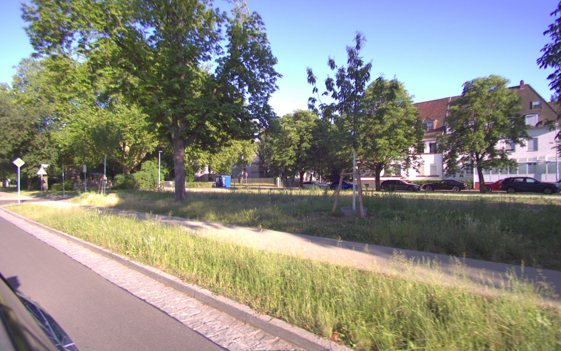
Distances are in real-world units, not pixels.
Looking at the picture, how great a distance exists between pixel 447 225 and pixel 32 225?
13.6m

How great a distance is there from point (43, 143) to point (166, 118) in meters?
25.3

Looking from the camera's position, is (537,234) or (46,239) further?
(46,239)

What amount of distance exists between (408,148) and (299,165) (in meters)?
13.5

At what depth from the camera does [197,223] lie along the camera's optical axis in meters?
9.83

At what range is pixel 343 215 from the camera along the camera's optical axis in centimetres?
867

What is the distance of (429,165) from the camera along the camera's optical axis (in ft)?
143

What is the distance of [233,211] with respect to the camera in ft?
37.4

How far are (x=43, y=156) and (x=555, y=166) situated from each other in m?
58.9

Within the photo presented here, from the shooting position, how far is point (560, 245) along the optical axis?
483 cm

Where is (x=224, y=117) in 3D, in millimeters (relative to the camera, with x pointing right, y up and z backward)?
(-2795, 3000, -15813)

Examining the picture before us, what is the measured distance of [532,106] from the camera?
37.8 metres

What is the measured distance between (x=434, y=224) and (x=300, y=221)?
11.8 feet

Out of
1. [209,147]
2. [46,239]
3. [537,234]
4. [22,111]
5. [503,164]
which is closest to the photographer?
[537,234]

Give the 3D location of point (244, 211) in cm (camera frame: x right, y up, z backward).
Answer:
(-120, -137, -1102)

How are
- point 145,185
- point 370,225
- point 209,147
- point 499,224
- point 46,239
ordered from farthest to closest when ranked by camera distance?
point 145,185, point 209,147, point 46,239, point 370,225, point 499,224

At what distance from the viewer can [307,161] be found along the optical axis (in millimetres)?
38232

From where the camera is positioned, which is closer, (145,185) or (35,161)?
(35,161)

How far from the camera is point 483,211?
335 inches

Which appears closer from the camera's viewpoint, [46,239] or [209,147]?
[46,239]

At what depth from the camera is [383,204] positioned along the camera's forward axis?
11.2 m

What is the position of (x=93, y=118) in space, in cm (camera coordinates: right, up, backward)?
(-2254, 674, -3592)

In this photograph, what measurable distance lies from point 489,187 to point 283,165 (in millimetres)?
24391
